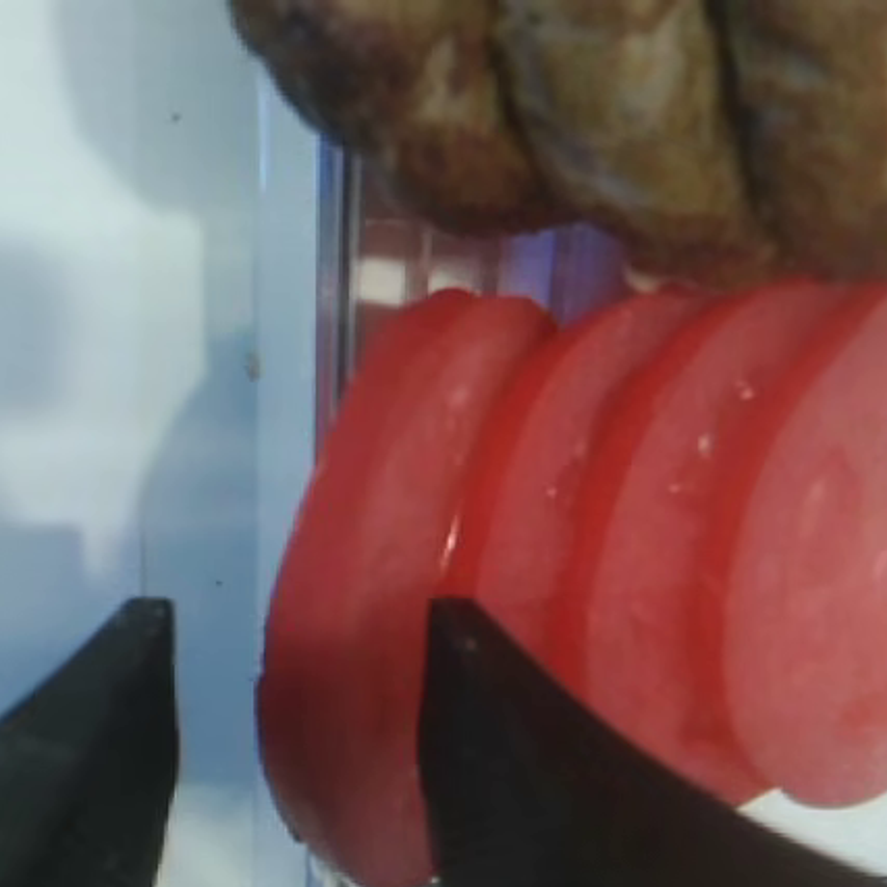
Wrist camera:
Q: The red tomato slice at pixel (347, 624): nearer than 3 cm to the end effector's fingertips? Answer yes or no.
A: Yes.
